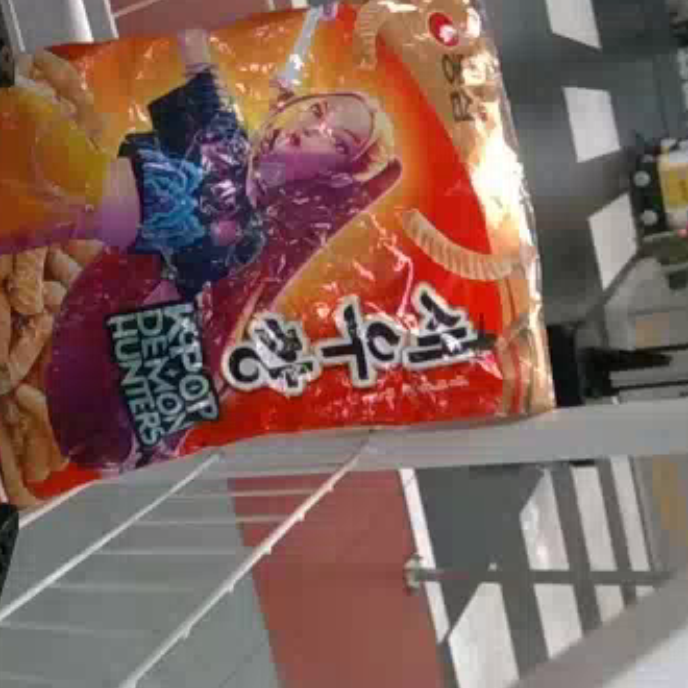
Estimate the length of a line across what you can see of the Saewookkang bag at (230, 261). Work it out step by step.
Real size ≈ 14.1 cm
Endpoints: (189, 33), (261, 433)
Size in pixels = √((261 - 189)² + (433 - 33)²) = 406 px
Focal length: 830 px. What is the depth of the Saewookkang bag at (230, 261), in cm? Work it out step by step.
Depth = focal length × real size / size in pixels = 830 × 14.1 / 406 = 28.8 cm
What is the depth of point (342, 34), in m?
0.280
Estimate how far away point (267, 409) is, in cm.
29.2
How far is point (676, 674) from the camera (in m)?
0.161
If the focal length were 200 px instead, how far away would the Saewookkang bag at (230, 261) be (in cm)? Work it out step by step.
Depth = focal length × real size / size in pixels = 200 × 14.1 / 406 = 6.9 cm
